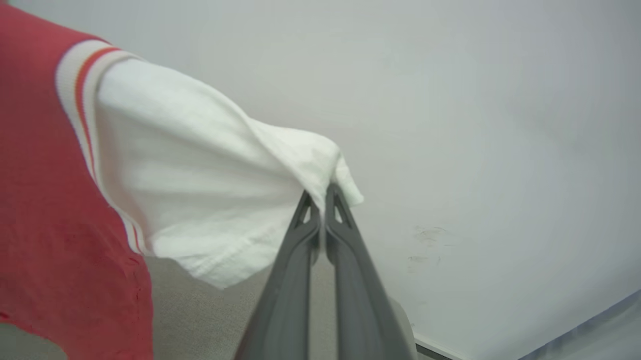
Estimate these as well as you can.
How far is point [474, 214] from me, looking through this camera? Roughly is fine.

58 centimeters

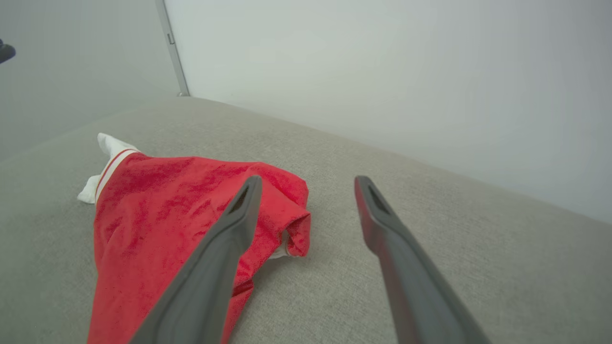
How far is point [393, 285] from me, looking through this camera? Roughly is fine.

7 centimeters

